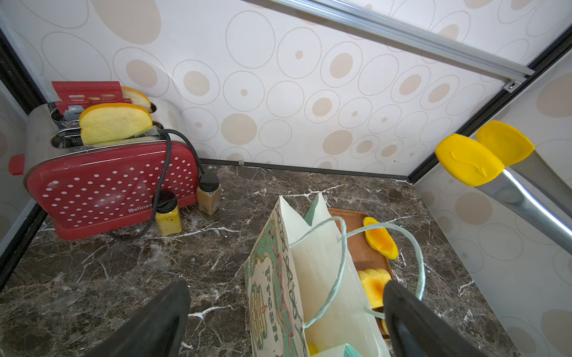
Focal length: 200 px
what's the side-to-side gap from the fingers to the red dotted toaster at <92, 185>
1) right by 316 millimetres
2) left by 316 millimetres
=> 2
Distance from the jaw tips to the red dotted toaster at <92, 185> along the approach axis?
1) 467 millimetres
2) 55 millimetres
3) 228 millimetres
4) 111 millimetres
=> 3
